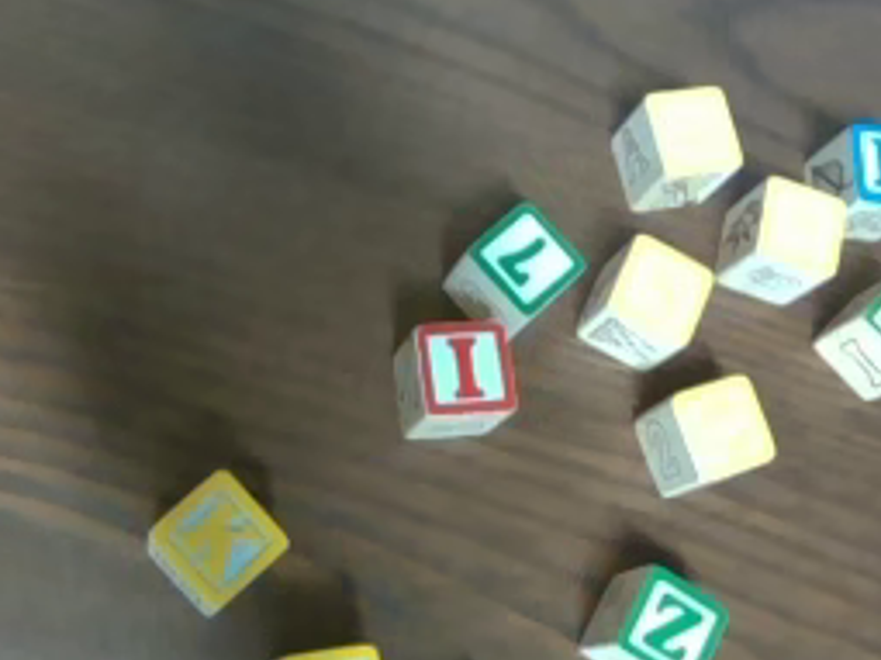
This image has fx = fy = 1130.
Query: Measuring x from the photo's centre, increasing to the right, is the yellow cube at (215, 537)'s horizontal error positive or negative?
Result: negative
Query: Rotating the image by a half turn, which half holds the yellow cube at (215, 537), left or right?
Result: right
